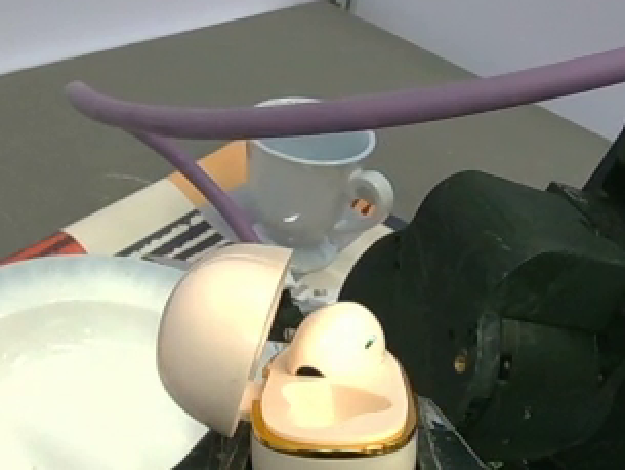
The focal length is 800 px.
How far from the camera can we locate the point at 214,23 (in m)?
0.94

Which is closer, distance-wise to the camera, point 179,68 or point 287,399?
point 287,399

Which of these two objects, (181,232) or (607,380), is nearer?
(607,380)

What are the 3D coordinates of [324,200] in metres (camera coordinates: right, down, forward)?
(0.008, -0.021, 0.520)

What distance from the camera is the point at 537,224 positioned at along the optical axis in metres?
0.18

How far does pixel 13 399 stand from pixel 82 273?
0.09 m

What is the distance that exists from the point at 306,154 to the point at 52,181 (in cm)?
19.9

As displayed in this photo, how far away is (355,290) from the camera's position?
0.21 metres

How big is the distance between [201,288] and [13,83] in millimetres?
687

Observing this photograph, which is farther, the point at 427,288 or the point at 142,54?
the point at 142,54

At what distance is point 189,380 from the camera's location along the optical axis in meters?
0.10

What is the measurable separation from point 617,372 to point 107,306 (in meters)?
0.33

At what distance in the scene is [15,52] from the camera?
77.2 centimetres

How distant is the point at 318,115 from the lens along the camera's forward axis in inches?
7.22

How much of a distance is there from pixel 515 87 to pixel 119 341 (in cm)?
33.9

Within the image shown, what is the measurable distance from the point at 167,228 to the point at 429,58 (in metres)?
0.46

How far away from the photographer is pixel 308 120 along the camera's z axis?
0.18 meters

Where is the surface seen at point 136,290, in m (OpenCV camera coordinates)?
(-0.103, 0.033, 0.469)

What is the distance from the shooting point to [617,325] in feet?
0.63

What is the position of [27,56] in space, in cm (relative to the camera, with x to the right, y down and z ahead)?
(-27.0, -16.7, 78.2)

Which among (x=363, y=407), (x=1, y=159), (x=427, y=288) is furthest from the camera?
(x=1, y=159)

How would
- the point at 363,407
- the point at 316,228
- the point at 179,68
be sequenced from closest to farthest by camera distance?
1. the point at 363,407
2. the point at 316,228
3. the point at 179,68

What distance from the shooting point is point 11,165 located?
0.62 meters
